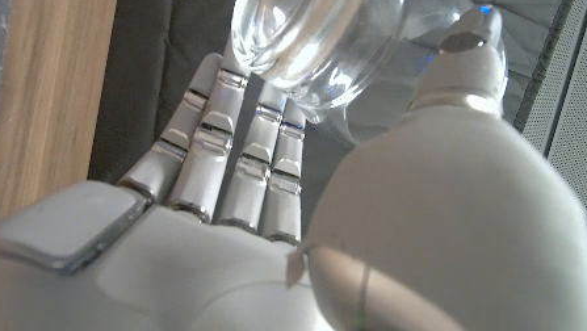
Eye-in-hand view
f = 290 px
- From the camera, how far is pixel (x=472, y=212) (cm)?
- I'd estimate 5.4 cm.
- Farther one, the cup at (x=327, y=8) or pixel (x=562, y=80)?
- Pixel (x=562, y=80).
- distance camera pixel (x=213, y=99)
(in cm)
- Roughly 12.7 cm.
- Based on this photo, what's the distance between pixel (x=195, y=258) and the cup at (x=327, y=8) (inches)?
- Looks like 3.2 in.
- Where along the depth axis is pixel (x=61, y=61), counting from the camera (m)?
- Around 0.240 m.
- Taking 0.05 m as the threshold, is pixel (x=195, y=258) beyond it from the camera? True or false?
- true
